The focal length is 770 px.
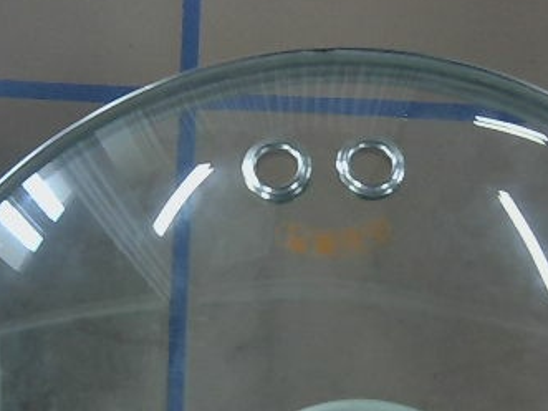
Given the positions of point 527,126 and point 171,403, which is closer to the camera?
point 527,126

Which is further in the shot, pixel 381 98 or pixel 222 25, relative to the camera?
pixel 222 25

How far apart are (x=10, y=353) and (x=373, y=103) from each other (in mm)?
120

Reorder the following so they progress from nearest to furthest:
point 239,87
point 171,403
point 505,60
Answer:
point 239,87, point 171,403, point 505,60

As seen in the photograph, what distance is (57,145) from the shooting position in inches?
7.73

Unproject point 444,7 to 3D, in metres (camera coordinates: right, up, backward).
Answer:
(0.099, 0.115, -0.453)

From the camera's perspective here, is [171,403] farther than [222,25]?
No

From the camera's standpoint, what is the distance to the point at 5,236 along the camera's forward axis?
20.0 centimetres

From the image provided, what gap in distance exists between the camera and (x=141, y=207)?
213 millimetres

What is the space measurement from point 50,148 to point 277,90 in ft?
0.194

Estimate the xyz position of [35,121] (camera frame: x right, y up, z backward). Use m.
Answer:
(-0.137, 0.047, -0.453)

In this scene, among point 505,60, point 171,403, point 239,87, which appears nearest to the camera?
point 239,87

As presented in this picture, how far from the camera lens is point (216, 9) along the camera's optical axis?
45.5 centimetres

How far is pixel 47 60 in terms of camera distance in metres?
0.455

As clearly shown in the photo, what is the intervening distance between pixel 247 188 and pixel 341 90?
3.9 centimetres

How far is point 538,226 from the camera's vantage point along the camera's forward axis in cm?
22.6

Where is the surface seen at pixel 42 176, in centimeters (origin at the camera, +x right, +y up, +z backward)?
(-5.9, 0.7, -19.8)

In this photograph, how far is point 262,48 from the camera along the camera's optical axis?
17.85 inches

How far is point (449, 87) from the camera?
0.651 ft

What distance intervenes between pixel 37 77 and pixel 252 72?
0.951 ft

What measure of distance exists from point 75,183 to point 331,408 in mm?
92

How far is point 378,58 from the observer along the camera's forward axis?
19.6cm

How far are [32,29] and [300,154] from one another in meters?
0.297
